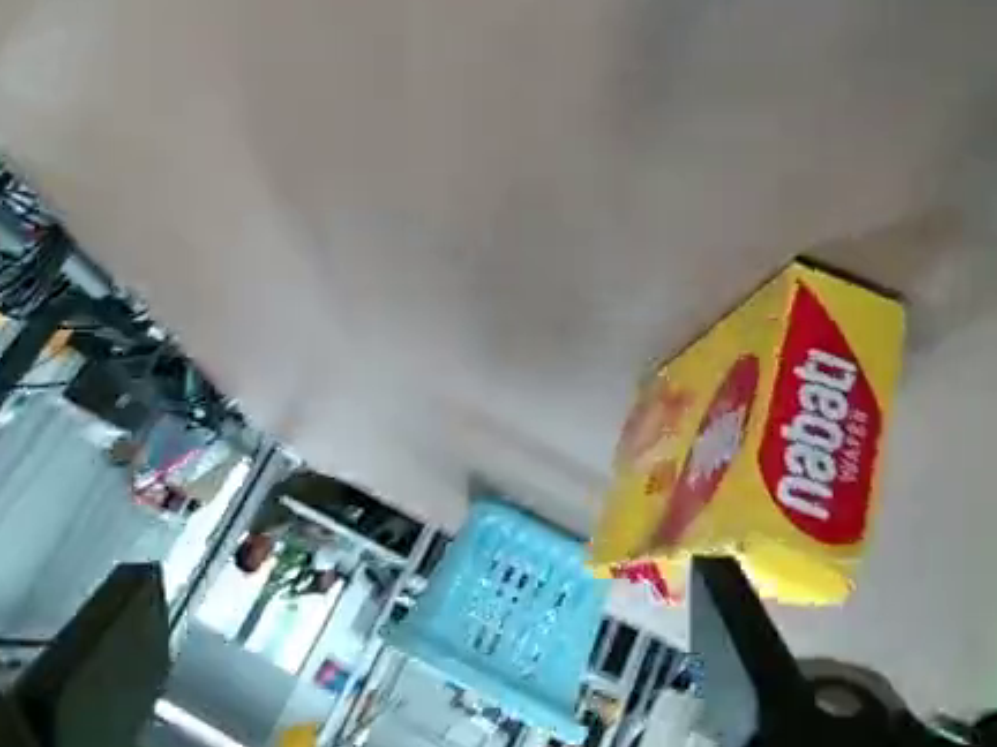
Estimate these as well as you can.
Query: Does the extended centerline of the gripper come within 0.04 m of the yellow box at x=771, y=443? Yes or no?
Result: no
Query: would 0.12 m of forward travel leave the gripper short of the yellow box at x=771, y=443
Yes or no?
Result: no
